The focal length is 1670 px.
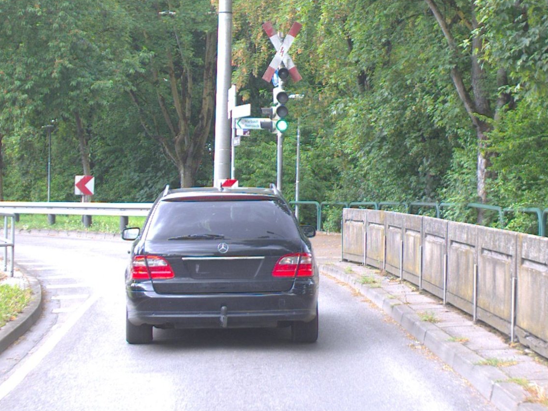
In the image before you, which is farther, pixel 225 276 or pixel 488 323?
pixel 488 323

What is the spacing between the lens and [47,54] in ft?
156

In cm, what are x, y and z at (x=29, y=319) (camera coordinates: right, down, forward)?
(-243, 113, 1663)

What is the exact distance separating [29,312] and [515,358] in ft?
20.1

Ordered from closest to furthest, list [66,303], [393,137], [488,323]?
[488,323], [66,303], [393,137]

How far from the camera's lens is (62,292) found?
22.6 meters

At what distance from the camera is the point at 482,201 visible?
3181cm

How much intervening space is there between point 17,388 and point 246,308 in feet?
8.92

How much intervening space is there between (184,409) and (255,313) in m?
3.22

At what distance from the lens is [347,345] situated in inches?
609

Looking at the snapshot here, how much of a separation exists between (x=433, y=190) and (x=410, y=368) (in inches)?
981

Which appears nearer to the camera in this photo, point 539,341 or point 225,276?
point 539,341

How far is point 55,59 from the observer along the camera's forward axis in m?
47.7

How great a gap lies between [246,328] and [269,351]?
0.57 metres

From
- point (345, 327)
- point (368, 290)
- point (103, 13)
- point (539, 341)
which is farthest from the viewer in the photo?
point (103, 13)

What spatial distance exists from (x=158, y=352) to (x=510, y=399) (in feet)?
15.4

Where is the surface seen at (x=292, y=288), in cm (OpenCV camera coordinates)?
(16, 71, 1428)

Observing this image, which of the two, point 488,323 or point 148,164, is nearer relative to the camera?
point 488,323

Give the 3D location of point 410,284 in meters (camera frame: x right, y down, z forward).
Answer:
(1.77, 1.02, 21.62)

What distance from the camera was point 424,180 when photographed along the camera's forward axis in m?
39.3

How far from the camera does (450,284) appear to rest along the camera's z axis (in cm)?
1861

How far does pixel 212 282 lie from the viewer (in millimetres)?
14170

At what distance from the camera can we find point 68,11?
156ft
